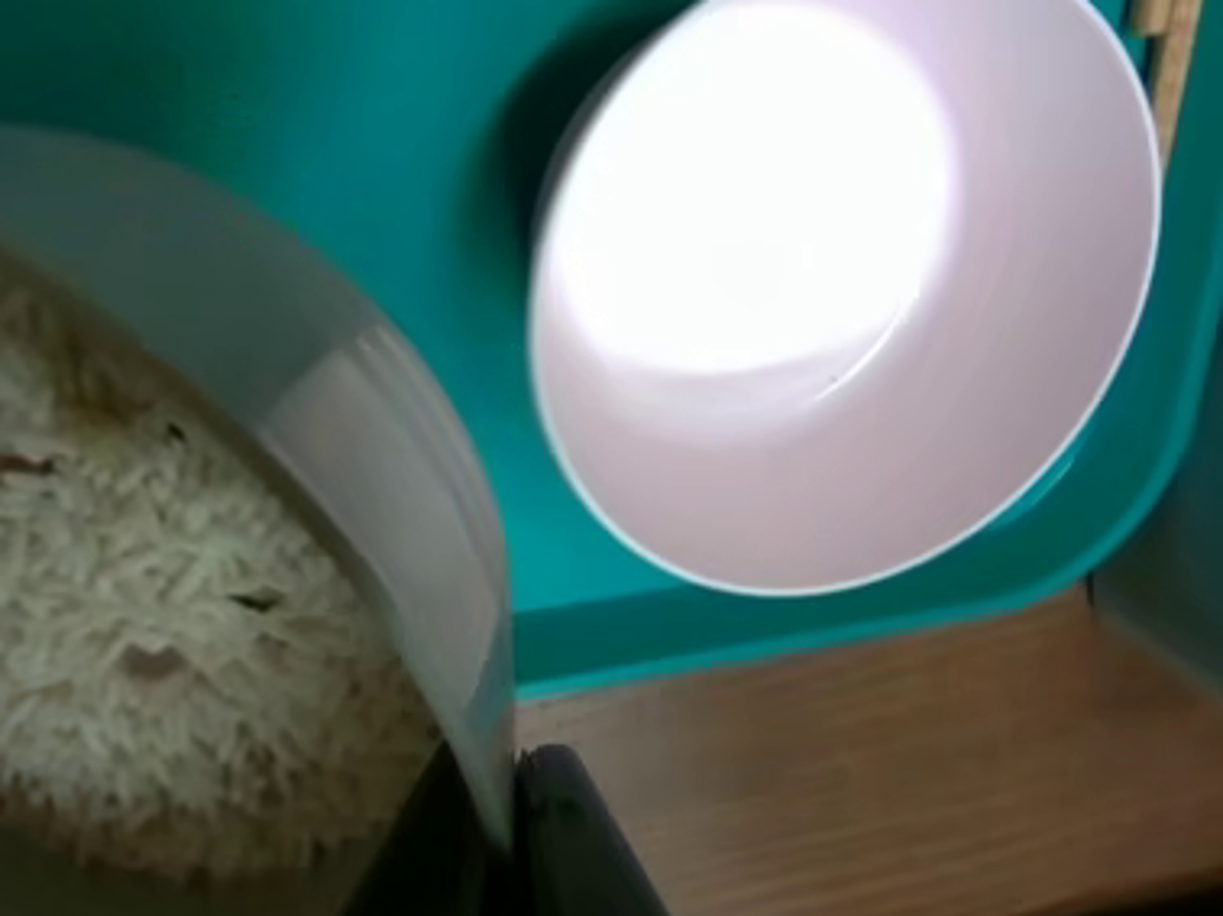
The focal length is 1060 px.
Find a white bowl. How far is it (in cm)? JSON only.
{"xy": [852, 208], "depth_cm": 22.2}
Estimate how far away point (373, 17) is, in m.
0.189
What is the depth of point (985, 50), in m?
0.190
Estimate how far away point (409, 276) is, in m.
0.209
